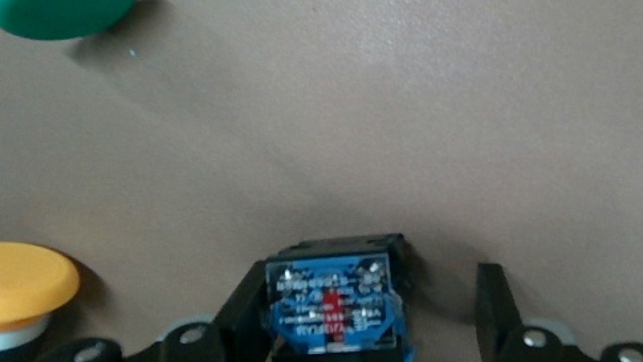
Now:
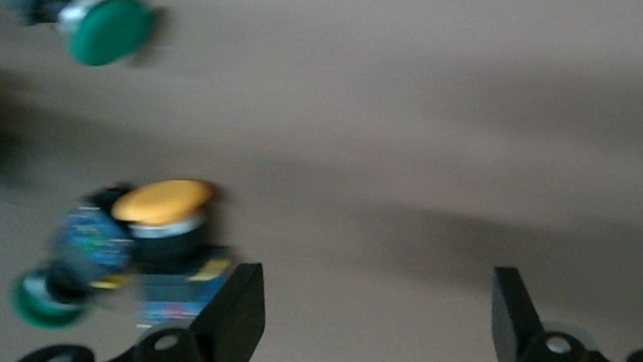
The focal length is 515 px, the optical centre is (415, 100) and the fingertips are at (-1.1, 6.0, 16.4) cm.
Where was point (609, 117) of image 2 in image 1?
out of view
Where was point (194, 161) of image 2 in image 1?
[82, 222]
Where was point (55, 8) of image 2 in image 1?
out of view
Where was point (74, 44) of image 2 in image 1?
out of view
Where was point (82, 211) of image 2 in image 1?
out of view
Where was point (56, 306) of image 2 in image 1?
out of view
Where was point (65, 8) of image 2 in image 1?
out of view
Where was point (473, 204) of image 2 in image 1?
out of view
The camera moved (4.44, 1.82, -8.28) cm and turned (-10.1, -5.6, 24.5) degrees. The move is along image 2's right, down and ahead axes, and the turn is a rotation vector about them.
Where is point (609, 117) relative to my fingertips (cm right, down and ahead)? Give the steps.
In image 1: out of view, so can't triangulate
Depth ≈ 22.9 cm
Right of the camera = (x - centre x) * depth / focal length = (609 - 415) * 22.9 / 515 = 8.6 cm
Down from the camera = (y - centre y) * depth / focal length = (117 - 100) * 22.9 / 515 = 0.8 cm
From the fingertips = (right, down, depth) - fingertips = (8.6, 0.8, 22.9) - (-1.1, 6.0, 16.4) = (9.7, -5.2, 6.5) cm
Between the fingers? no
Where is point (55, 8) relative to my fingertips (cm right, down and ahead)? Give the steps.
In image 1: out of view, so can't triangulate
Depth ≈ 23.2 cm
Right of the camera ≈ -16.5 cm
Down from the camera ≈ -4.2 cm
From the fingertips = (right, down, depth) - fingertips = (-16.5, -4.2, 23.2) - (-1.1, 6.0, 16.4) = (-15.4, -10.2, 6.8) cm
Between the fingers? no
